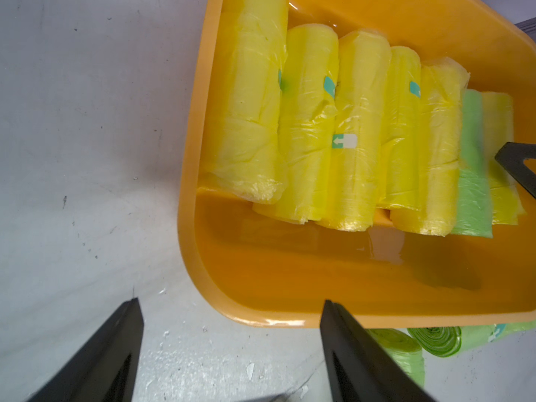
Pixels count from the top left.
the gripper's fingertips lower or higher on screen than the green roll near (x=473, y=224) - lower
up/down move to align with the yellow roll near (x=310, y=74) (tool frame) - 6.9 centimetres up
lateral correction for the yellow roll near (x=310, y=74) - 4.7 centimetres right
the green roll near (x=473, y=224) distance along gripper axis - 11.9 centimetres
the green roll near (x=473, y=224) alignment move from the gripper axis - 20.8 centimetres right and 4.9 centimetres down
